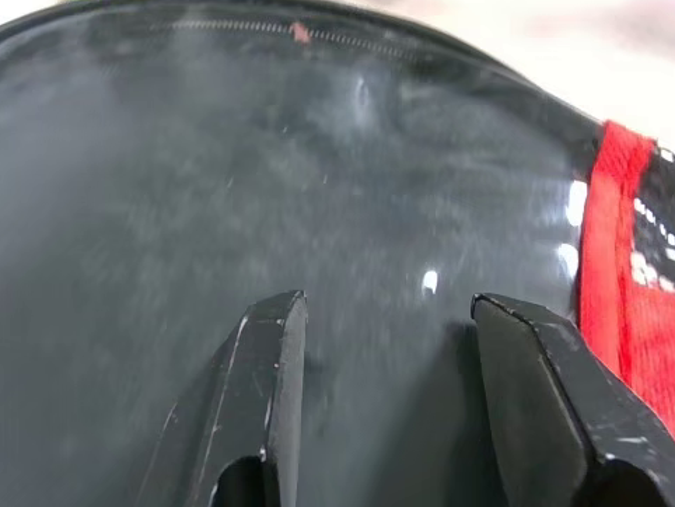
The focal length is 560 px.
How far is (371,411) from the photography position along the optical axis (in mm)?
101

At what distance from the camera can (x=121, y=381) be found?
4.04 inches

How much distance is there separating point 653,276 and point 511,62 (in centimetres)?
9.9

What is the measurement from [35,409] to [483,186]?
111 mm

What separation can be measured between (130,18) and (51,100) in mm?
37

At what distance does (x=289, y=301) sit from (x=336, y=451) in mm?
28

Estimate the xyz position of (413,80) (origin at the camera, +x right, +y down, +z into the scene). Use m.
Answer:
(0.023, -0.051, 0.163)

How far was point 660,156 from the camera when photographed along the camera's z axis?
0.432 feet

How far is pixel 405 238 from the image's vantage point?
129 mm

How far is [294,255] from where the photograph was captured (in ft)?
0.41

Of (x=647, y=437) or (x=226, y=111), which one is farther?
(x=226, y=111)

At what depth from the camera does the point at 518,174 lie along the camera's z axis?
143mm

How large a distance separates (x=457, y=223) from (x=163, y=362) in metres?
0.07

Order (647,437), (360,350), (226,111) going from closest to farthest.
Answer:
1. (647,437)
2. (360,350)
3. (226,111)

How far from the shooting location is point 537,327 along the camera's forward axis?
86 mm

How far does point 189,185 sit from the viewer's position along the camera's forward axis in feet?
0.44

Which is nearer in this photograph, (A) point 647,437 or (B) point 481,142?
(A) point 647,437

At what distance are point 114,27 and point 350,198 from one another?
0.307 ft

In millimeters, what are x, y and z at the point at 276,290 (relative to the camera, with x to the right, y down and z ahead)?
(-13, 8, 118)

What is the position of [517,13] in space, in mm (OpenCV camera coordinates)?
(68, -91, 208)

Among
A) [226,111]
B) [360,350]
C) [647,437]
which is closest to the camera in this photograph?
[647,437]

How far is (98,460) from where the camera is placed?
94mm
